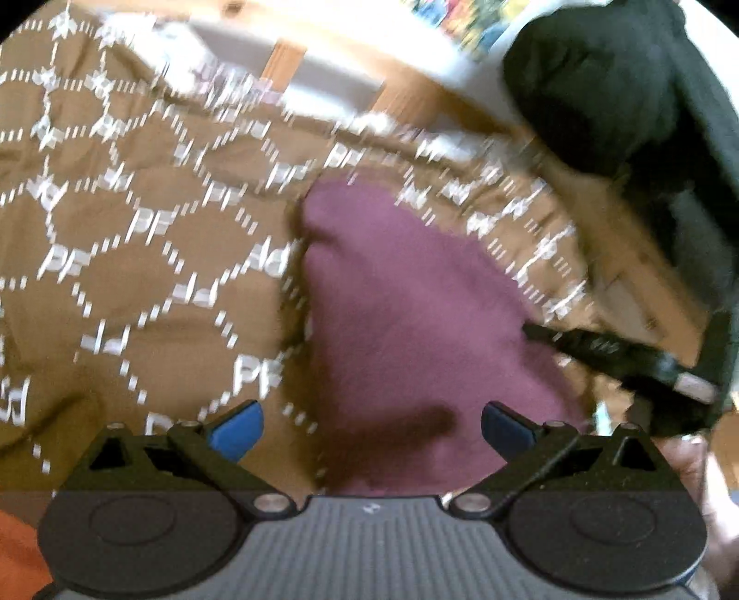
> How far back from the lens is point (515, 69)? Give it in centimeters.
Depth: 32.7 cm.
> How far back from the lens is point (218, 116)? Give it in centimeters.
Depth: 29.4 cm.
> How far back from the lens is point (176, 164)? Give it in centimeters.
Depth: 24.5 cm.
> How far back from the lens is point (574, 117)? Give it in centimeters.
Depth: 31.9 cm.
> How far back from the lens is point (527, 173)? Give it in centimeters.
Depth: 48.1 cm.
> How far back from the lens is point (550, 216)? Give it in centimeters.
Depth: 42.2 cm.
